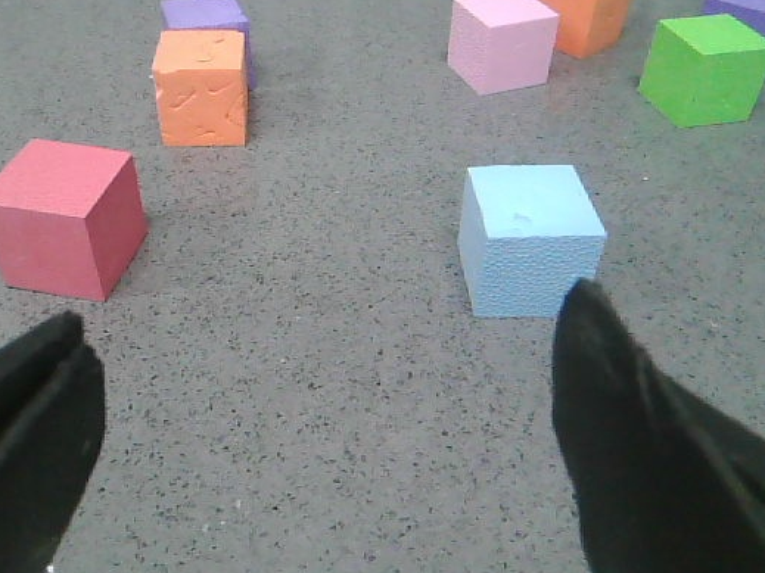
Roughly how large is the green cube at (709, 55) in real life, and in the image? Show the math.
True size ~ 9.3 cm
Edges: (681, 126), (726, 15)
Size in pixels = sqrt((726 - 681)**2 + (126 - 15)**2) = 120 px
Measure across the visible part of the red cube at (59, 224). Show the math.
True size ~ 8.3 cm
Edges: (50, 292), (71, 143)
Size in pixels = sqrt((71 - 50)**2 + (292 - 143)**2) = 150 px
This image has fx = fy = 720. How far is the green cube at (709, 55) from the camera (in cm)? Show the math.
Distance from the camera = focal length * true size / size in pixels = 720 * 9.3 / 120 = 55.8 cm
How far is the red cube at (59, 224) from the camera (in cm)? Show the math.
Distance from the camera = focal length * true size / size in pixels = 720 * 8.3 / 150 = 39.8 cm
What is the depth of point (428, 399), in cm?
35.1
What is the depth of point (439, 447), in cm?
33.1
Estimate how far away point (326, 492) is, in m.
0.313
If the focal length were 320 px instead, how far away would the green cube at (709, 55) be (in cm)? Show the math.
Distance from the camera = focal length * true size / size in pixels = 320 * 9.3 / 120 = 24.8 cm
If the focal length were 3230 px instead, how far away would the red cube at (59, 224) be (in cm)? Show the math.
Distance from the camera = focal length * true size / size in pixels = 3230 * 8.3 / 150 = 178.7 cm
